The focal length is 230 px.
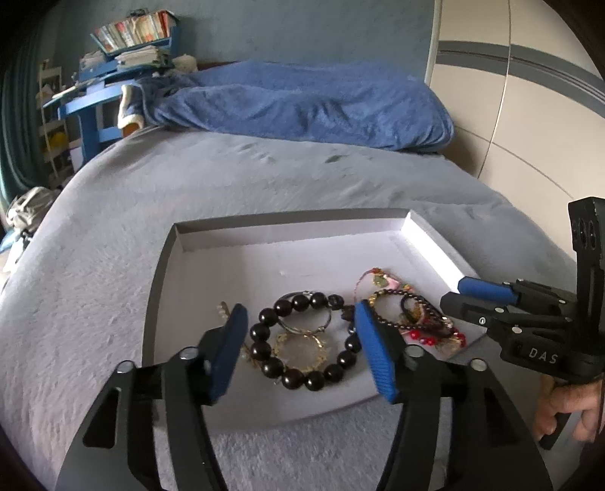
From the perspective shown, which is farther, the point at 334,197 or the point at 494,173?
the point at 494,173

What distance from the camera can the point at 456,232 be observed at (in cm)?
34.1

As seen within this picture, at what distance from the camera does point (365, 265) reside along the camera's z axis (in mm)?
242

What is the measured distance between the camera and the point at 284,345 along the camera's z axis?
16.0cm

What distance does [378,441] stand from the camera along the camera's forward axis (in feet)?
0.354

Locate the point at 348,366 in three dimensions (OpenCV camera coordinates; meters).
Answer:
(0.032, 0.083, 0.147)

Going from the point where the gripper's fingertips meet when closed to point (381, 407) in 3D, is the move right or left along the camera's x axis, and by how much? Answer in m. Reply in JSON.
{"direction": "right", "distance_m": 0.055}

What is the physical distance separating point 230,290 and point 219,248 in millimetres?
59

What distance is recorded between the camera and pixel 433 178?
58.2 cm

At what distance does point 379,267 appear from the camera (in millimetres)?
241

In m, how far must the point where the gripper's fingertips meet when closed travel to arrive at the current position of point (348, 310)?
0.064

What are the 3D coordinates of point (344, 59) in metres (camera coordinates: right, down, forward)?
(0.302, -1.369, 1.238)

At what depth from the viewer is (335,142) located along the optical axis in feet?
2.585

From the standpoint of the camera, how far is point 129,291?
0.177 m

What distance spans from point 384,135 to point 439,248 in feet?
2.317

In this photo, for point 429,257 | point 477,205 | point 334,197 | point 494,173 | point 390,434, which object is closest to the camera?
point 390,434

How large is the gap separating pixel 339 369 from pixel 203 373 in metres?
0.103

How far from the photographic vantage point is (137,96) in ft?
1.785

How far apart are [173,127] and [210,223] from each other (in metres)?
0.718

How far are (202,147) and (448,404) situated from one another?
26.99 inches

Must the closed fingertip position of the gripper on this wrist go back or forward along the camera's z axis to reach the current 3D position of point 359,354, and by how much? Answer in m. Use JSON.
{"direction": "forward", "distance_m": 0.031}

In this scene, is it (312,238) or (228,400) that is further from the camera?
(312,238)

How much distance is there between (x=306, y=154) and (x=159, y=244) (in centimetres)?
42.8

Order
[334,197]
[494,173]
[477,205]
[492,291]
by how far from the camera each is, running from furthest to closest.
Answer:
[494,173] > [477,205] > [334,197] > [492,291]

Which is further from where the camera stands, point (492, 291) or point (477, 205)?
point (477, 205)

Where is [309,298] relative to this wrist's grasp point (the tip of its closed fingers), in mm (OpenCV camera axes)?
(6, 5, 58)

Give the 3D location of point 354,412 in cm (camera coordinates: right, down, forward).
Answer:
(3.5, 10.9, 12.6)
